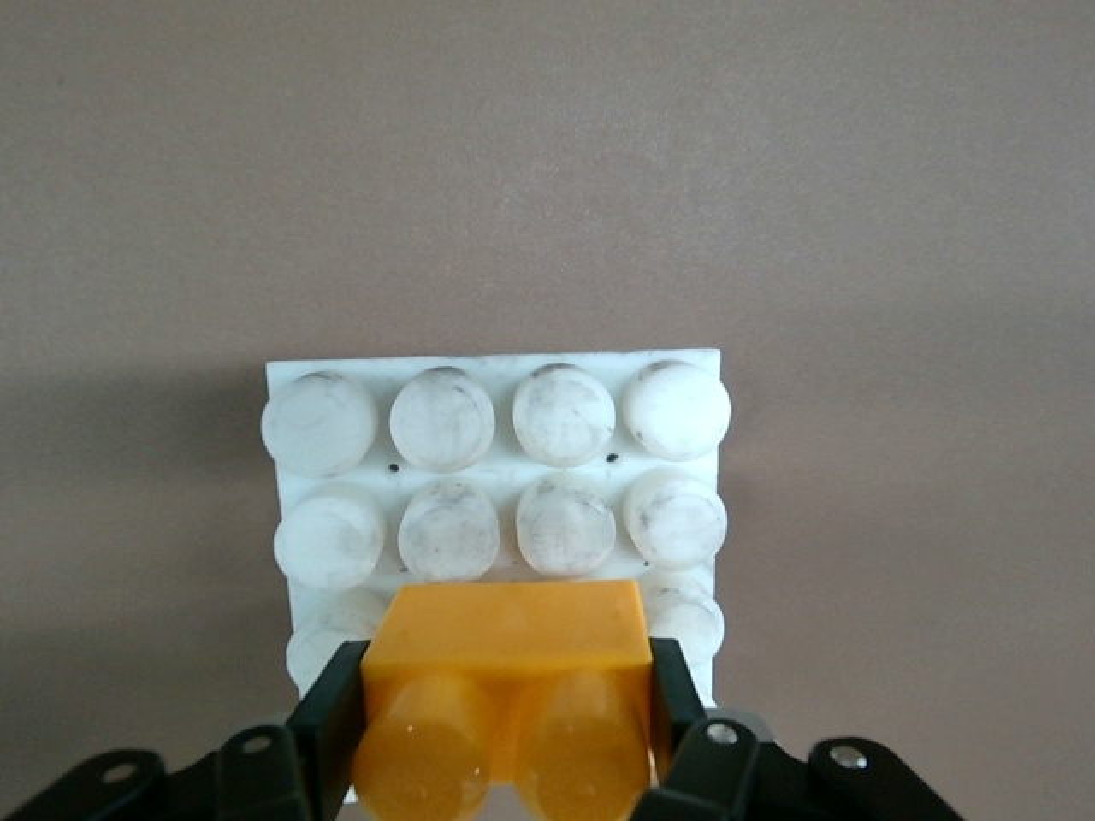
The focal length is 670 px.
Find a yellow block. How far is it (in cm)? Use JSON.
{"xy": [500, 683], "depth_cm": 13.8}
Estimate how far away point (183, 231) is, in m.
0.177
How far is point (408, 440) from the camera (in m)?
0.179
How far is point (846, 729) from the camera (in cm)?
22.9
